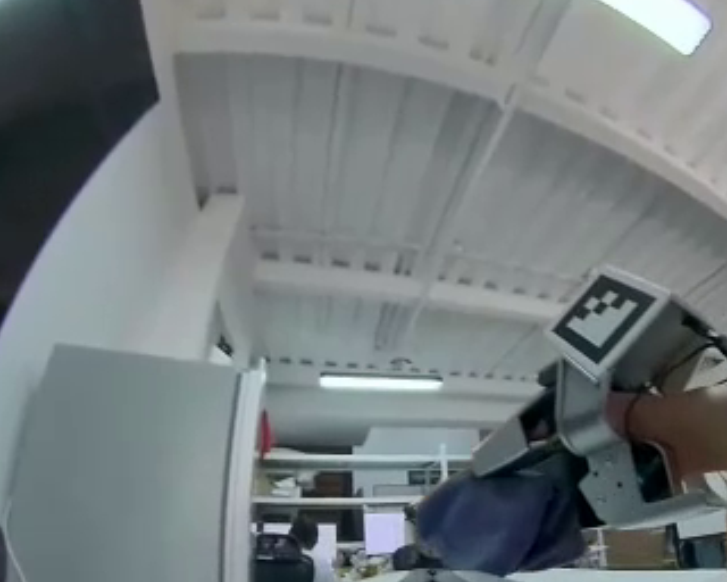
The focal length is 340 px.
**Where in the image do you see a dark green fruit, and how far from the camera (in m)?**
No dark green fruit visible

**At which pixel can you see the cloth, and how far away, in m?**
x=489, y=524, 0.20m

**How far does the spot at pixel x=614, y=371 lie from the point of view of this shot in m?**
0.16

